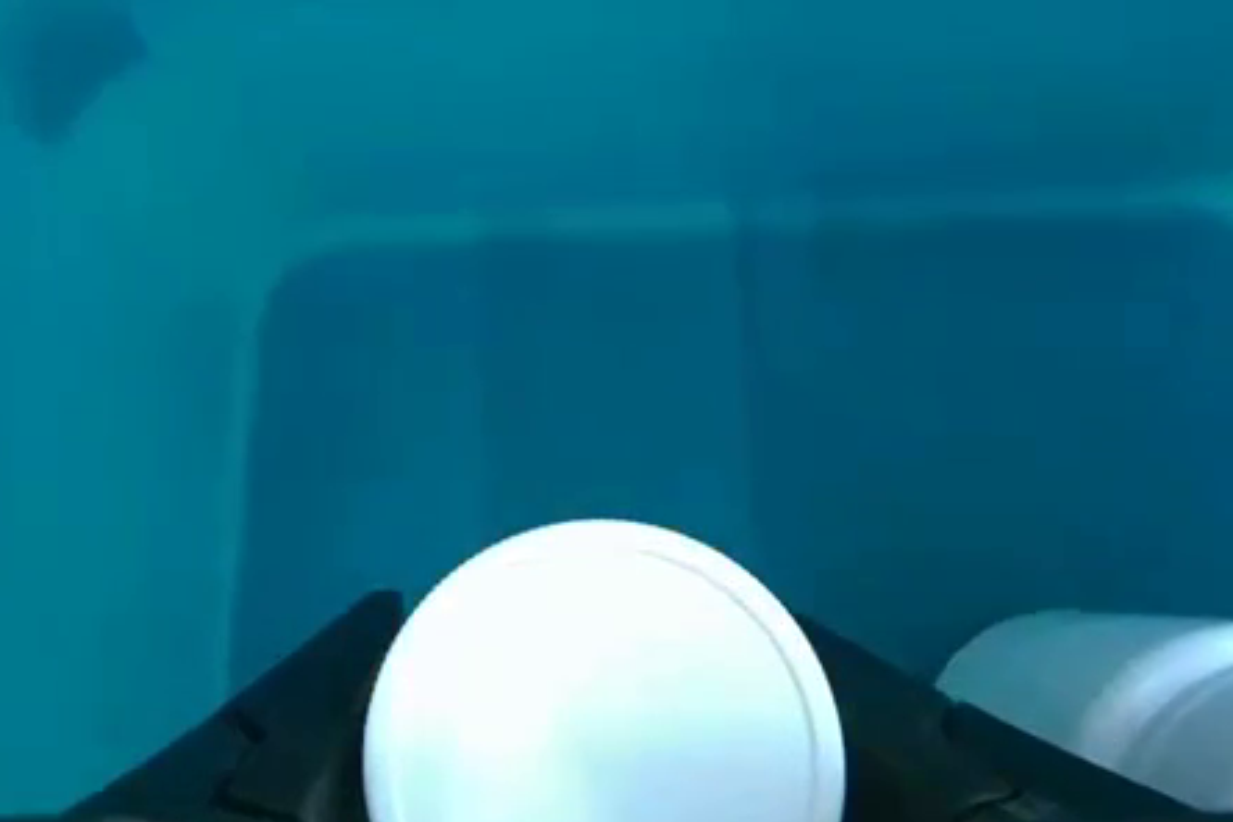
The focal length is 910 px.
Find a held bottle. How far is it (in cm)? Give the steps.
Position in the image: (604, 756)
Edge pixels: (362, 755), (842, 755)
Size in the image = 842 - 362 = 480 px
True size ~ 3.5 cm
Depth = focal length * true size / size in the image = 910 * 3.5 / 480 = 6.6 cm
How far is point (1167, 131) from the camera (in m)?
0.136
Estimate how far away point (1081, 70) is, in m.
0.134
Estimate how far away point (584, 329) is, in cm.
15.4
